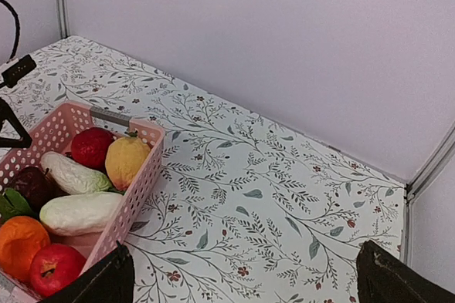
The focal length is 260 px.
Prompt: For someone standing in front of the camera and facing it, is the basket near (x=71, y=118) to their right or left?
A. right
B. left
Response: A.

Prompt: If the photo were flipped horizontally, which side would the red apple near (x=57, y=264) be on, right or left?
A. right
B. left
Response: A.

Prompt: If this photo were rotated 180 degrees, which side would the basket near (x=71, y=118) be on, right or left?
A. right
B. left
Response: A.

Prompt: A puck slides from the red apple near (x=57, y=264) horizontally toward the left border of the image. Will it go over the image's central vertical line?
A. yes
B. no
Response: B.

